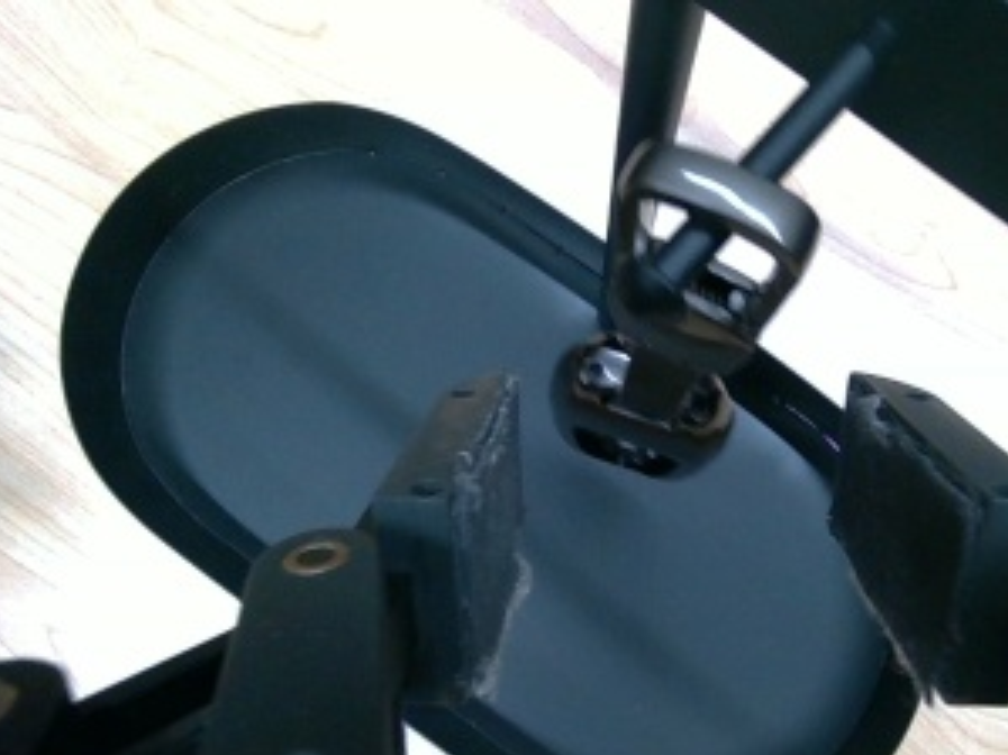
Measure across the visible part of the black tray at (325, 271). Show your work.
Actual size ≈ 29.8 cm
Opposite edges: (107, 212), (892, 749)
Apparent size = √((892 - 107)² + (749 - 212)²) = 951 px
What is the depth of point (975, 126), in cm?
8.1
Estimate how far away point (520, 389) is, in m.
0.256
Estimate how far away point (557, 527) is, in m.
0.249
